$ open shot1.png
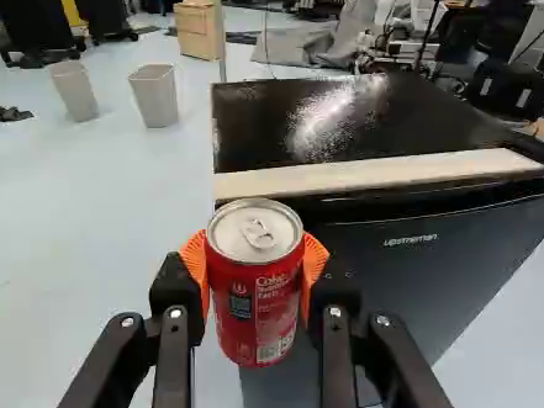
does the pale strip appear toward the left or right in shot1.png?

Right

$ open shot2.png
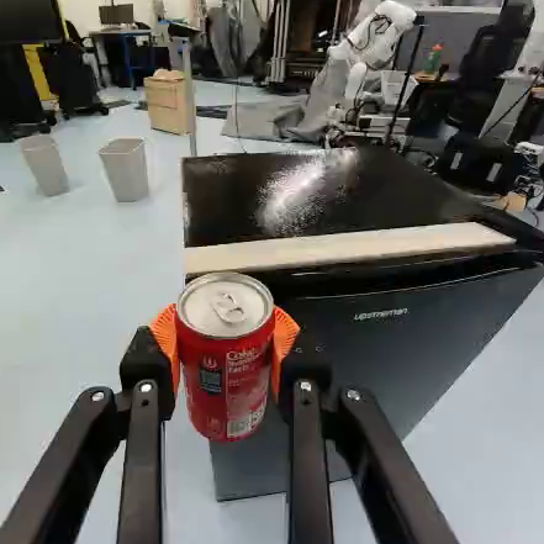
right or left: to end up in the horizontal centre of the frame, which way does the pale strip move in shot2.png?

Left

